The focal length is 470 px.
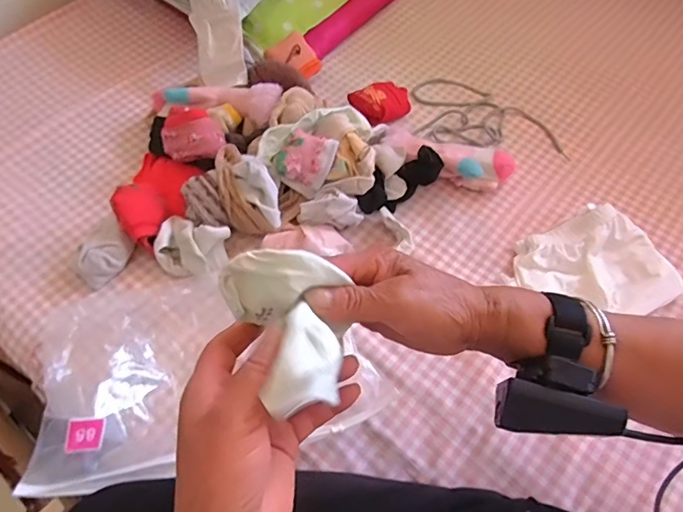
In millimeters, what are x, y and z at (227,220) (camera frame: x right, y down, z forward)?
(-149, -47, 618)

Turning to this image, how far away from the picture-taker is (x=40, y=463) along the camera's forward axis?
0.46 metres

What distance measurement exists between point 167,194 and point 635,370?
0.57 m

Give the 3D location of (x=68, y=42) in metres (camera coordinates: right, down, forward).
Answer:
(-0.476, -0.373, 0.831)

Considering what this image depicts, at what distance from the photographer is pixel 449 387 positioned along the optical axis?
0.55 metres

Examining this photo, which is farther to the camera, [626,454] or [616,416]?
[626,454]

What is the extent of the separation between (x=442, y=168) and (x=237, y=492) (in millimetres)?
550

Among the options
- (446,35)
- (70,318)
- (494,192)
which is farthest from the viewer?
(446,35)

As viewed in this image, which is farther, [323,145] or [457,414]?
[323,145]

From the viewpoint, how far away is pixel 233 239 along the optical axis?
646mm

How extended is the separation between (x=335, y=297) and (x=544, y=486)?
0.38 metres

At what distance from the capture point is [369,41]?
0.87m

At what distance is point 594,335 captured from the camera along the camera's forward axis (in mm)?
294

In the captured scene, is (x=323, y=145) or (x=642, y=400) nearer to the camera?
(x=642, y=400)

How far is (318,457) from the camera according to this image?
0.52 m

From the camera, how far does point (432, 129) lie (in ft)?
2.50

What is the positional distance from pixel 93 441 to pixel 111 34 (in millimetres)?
710

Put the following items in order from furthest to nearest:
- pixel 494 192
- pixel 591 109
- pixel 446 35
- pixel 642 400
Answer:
pixel 446 35 > pixel 591 109 > pixel 494 192 > pixel 642 400

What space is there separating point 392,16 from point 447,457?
0.80 metres

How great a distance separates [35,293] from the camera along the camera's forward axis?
601 mm

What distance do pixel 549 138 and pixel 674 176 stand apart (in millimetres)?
194

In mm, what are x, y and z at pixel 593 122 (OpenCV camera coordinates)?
(414, -219, 767)

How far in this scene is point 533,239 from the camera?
62.6cm
